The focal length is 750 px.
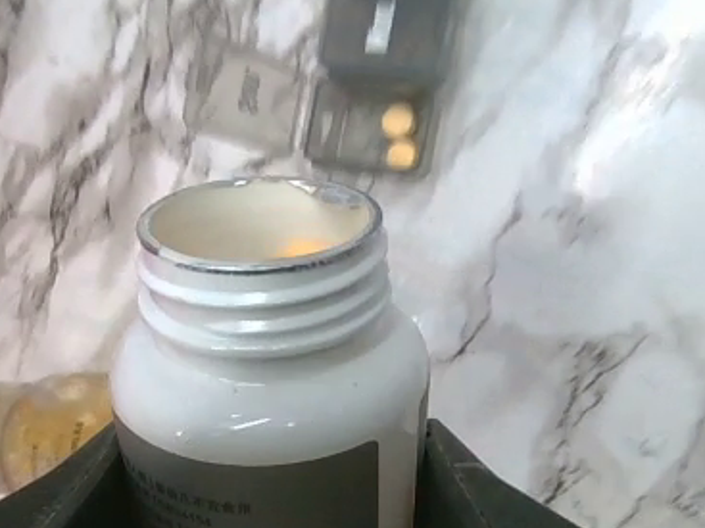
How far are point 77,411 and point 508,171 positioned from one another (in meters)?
0.153

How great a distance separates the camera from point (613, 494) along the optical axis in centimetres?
21.7

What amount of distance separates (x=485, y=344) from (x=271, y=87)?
11.5cm

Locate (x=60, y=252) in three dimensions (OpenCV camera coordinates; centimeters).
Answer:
(-11.3, -0.4, 28.9)

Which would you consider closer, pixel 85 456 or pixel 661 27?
pixel 85 456

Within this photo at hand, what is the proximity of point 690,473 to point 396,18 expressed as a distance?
156 mm

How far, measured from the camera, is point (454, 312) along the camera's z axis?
23.8 centimetres

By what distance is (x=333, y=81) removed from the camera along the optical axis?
237mm

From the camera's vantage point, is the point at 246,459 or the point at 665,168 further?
the point at 665,168

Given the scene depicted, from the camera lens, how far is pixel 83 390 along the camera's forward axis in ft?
0.775

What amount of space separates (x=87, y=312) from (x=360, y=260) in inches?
8.25

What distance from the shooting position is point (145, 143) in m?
0.281

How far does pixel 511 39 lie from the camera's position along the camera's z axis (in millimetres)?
243

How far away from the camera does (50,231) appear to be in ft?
0.955

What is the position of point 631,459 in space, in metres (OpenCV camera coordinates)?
(0.081, 0.057, 0.217)

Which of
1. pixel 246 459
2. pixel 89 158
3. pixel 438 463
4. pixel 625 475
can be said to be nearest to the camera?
pixel 246 459

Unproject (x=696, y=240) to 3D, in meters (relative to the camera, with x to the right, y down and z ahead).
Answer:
(0.097, -0.006, 0.219)

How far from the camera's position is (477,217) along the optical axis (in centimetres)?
23.9

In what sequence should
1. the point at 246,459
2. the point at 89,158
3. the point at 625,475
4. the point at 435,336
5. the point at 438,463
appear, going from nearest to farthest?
the point at 246,459, the point at 438,463, the point at 625,475, the point at 435,336, the point at 89,158

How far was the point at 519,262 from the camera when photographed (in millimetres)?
234

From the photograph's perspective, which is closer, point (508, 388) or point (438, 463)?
point (438, 463)

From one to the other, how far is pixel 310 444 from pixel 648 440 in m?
0.152

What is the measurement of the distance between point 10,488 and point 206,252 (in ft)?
0.582
